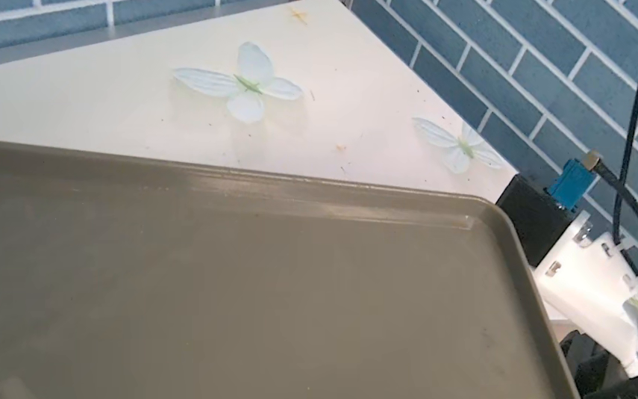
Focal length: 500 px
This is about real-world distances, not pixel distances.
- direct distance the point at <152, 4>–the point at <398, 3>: 29.2 cm.
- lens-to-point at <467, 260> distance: 17.0 cm.
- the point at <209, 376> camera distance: 12.2 cm.
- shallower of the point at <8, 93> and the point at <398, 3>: The point at <8, 93>.
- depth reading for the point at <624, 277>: 19.5 cm.
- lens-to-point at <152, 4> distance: 58.2 cm.
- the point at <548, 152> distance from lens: 59.9 cm.
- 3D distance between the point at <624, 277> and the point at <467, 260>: 8.4 cm.
